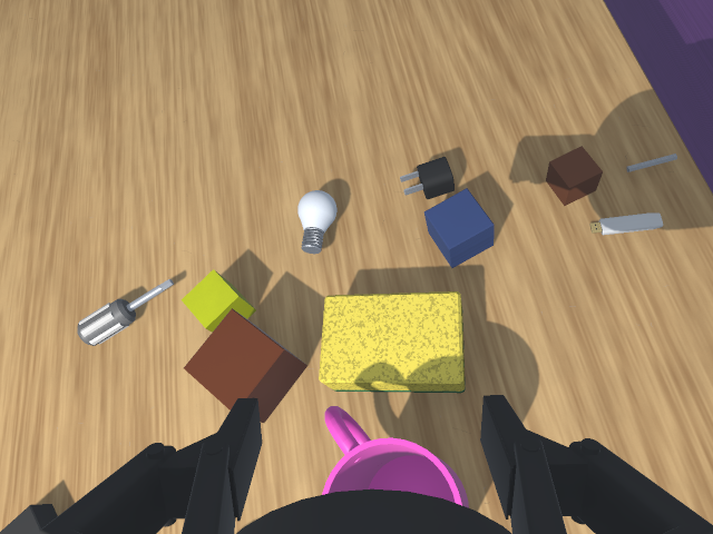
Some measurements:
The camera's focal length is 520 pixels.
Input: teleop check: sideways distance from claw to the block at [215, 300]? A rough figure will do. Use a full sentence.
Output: Relative to the jaws, the side-to-side position of the block at [215, 300] is 12 cm to the left.
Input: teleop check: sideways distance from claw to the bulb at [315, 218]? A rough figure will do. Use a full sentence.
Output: Relative to the jaws, the side-to-side position of the bulb at [315, 218] is 4 cm to the left.
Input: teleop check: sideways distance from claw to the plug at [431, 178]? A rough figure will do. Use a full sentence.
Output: Relative to the jaws, the side-to-side position of the plug at [431, 178] is 5 cm to the right.
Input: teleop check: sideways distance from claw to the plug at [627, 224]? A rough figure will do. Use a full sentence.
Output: Relative to the jaws, the side-to-side position of the plug at [627, 224] is 19 cm to the right.
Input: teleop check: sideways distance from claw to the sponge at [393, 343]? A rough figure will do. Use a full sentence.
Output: Relative to the jaws, the side-to-side position of the sponge at [393, 343] is 2 cm to the right.
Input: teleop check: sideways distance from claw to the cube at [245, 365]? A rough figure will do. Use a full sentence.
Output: Relative to the jaws, the side-to-side position of the cube at [245, 365] is 8 cm to the left.
